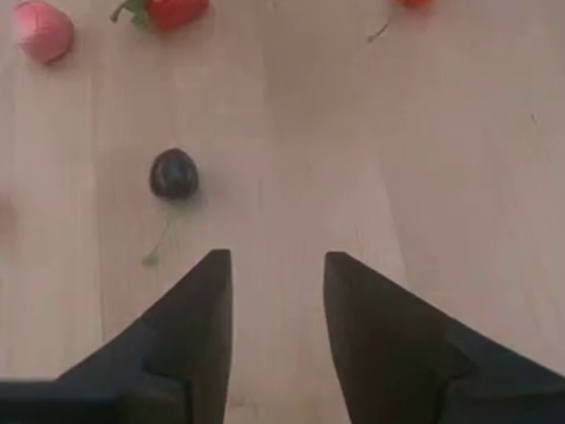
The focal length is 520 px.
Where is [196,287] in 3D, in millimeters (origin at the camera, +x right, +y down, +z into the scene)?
(-14, 12, 85)

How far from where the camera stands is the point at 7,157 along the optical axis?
0.879 feet

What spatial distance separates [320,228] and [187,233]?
6.4 cm

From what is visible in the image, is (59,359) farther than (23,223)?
No

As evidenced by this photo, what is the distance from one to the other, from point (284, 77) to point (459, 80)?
85 mm

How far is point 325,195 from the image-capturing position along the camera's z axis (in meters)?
0.246

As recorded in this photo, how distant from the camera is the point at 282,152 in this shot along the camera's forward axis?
0.255 m

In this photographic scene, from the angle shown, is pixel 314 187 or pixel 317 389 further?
pixel 314 187

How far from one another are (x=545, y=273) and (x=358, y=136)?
3.93 inches

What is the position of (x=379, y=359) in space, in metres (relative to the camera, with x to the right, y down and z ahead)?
(0.014, 0.021, 0.077)

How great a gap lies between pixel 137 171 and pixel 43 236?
58mm

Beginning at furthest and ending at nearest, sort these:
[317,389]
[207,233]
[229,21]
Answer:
[229,21] → [207,233] → [317,389]

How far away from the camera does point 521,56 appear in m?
0.258

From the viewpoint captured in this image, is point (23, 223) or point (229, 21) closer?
point (23, 223)

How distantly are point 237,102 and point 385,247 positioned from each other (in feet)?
0.339

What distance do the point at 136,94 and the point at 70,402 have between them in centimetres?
25.8

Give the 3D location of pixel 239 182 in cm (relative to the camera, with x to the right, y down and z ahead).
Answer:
(-2.2, -1.5, 25.2)

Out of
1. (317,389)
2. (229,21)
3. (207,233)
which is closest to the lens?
(317,389)

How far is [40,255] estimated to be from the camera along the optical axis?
250 mm

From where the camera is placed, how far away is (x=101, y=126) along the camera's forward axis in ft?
0.879

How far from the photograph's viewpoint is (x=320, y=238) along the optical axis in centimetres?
24.1

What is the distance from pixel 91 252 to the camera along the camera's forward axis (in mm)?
248

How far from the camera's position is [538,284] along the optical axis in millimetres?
228
